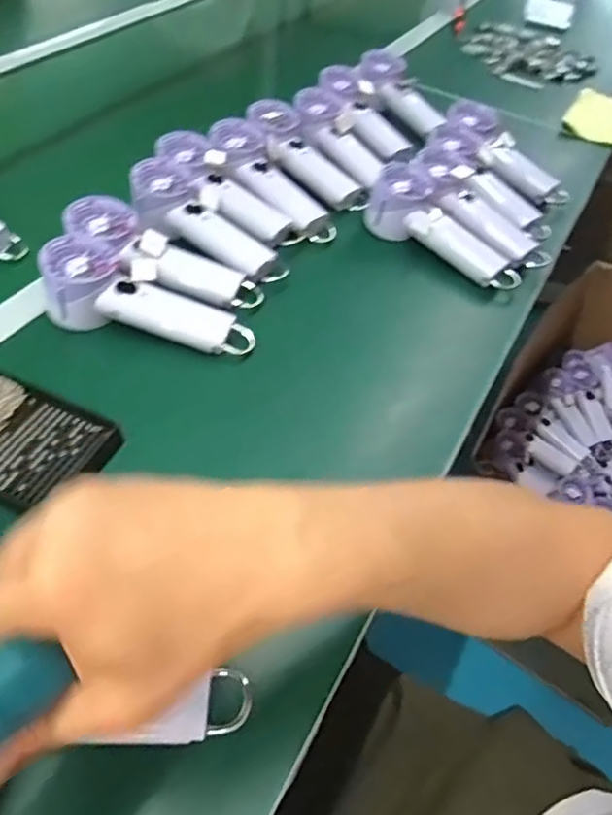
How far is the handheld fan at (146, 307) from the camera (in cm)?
54.1
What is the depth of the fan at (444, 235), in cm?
67.0
